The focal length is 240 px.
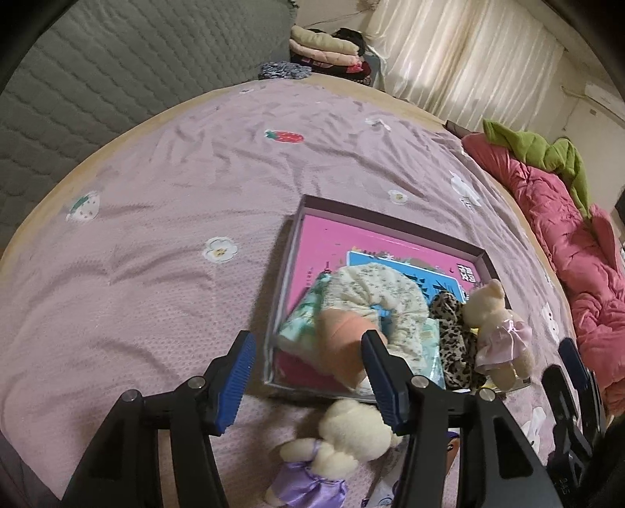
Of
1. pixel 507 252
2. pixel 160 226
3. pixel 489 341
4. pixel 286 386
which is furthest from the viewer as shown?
pixel 507 252

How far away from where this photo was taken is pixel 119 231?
0.21 meters

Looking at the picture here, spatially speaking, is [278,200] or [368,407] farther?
[278,200]

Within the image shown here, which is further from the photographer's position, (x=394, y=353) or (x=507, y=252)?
(x=507, y=252)

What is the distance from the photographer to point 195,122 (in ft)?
1.27

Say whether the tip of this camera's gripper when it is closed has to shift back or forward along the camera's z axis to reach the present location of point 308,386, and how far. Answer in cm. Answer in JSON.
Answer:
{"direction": "forward", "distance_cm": 3.2}

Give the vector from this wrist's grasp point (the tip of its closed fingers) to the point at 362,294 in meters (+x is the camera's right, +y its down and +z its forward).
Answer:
(0.040, -0.018, 0.047)

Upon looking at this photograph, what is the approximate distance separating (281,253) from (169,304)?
127mm

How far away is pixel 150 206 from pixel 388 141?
0.54 metres

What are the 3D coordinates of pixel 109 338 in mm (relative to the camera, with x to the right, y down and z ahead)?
(-162, 53, 137)

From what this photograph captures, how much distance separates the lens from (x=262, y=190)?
0.31 m

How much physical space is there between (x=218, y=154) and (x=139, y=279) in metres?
0.25

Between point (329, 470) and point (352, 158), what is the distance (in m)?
0.46

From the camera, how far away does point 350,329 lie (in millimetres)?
138

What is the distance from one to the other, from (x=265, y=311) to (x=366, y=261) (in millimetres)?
134

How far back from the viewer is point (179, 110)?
440 mm

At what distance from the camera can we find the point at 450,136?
712 mm

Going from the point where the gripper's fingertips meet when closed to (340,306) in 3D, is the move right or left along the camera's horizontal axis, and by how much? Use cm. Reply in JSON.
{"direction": "right", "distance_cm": 2.3}

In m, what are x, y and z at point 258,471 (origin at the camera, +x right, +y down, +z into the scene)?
(-0.038, 0.145, 0.128)

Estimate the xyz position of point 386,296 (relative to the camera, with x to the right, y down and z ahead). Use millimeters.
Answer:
(62, 18, 185)

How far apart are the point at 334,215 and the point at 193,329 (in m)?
0.22

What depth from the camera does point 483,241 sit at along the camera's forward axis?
361mm

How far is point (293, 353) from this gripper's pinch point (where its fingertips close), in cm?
4.7

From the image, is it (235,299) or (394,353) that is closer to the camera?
(394,353)

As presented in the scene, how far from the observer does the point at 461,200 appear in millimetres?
431

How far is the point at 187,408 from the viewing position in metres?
0.06

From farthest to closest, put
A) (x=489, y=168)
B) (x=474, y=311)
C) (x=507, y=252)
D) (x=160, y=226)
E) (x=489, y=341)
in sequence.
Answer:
1. (x=489, y=168)
2. (x=507, y=252)
3. (x=160, y=226)
4. (x=474, y=311)
5. (x=489, y=341)
